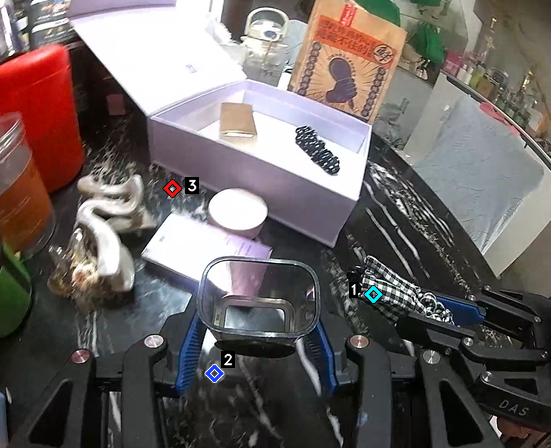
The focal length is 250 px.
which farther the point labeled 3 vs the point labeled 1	the point labeled 3
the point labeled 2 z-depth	140 mm
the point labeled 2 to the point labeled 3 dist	182 mm
